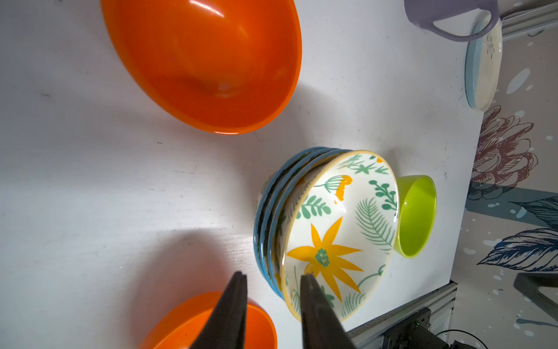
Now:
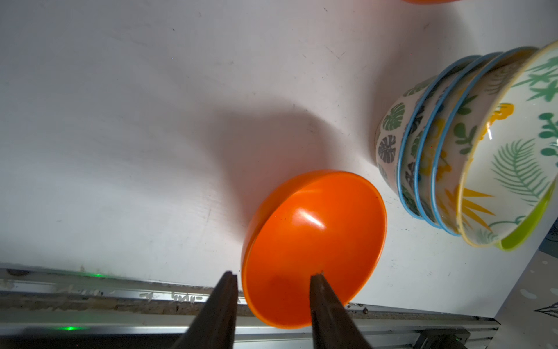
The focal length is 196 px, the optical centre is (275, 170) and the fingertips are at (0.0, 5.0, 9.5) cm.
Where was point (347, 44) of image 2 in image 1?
[196, 158]
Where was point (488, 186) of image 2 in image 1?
[357, 241]
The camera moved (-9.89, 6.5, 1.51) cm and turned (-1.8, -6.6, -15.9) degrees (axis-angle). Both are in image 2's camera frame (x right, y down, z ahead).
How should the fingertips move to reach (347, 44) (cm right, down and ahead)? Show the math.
Same point in image 1: (196, 158)
Lens distortion: small
Without the rotation = (196, 158) rotated by (1.8, 6.6, 15.9) degrees = (227, 135)
Parallax in x = 227 − 347 = -120 px
Pixels from centre = 227 − 275 = -48 px
Depth = (focal length × move right − pixels from centre × move ahead) ÷ parallax = (196 × (-9.89) − (-48) × 1.51) ÷ (-120) = (-1938.44 − (-72.48)) ÷ (-120) = -1865.96 ÷ (-120) = 15.5 cm
Right of the camera ≈ 5.7 cm
Down from the camera ≈ -9.4 cm
From the fingertips = (right, down, depth) − fingertips = (5.7, -9.4, 15.5) − (0.0, 5.0, 9.5) = (5.7, -14.4, 6.0) cm
Would the fingertips close on that exact spot? no
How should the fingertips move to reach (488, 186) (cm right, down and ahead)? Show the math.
Same point in image 1: (357, 241)
Lens distortion: small
Without the rotation = (357, 241) rotated by (1.8, 6.6, 15.9) degrees = (360, 261)
Parallax in x = 360 − 488 = -128 px
Pixels from centre = 360 − 275 = 85 px
Depth = (focal length × move right − pixels from centre × move ahead) ÷ parallax = (196 × (-9.89) − 85 × 1.51) ÷ (-128) = (-1938.44 − 128.35) ÷ (-128) = -2066.79 ÷ (-128) = 16.1 cm
Right of the camera = (x − centre x) × depth ÷ focal length = (488 − 275) × 16.1 ÷ 196 = 17.5 cm
Down from the camera = (y − centre y) × depth ÷ focal length = (186 − 170) × 16.1 ÷ 196 = 1.3 cm
From the fingertips = (right, down, depth) − fingertips = (17.5, 1.3, 16.1) − (0.0, 5.0, 9.5) = (17.5, -3.7, 6.6) cm
Would the fingertips close on that exact spot? no
